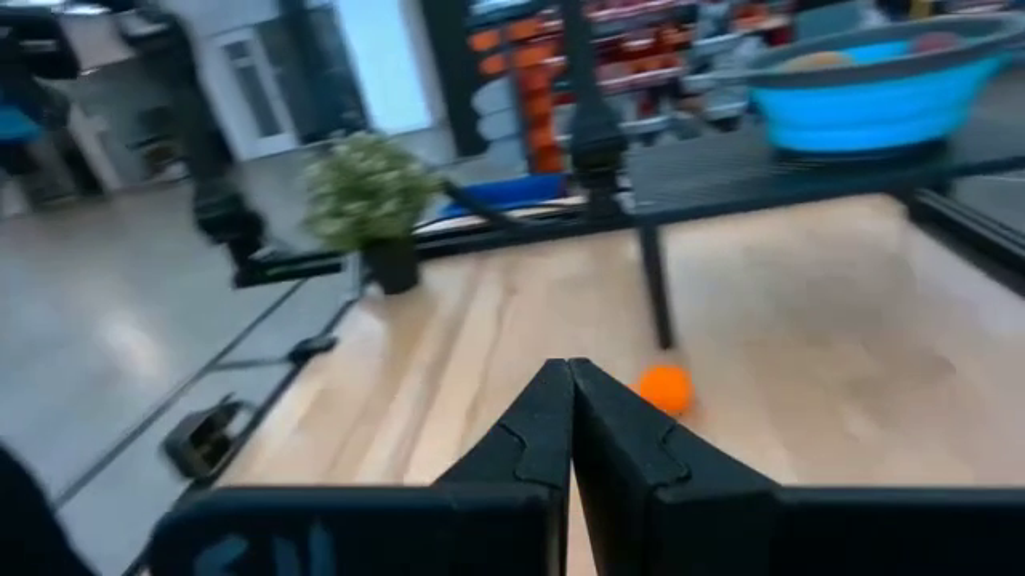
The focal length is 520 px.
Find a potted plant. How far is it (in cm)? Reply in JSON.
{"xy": [375, 186], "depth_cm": 62.7}
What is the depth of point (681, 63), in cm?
214.7
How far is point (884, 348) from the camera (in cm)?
41.9
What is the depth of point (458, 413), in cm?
46.7
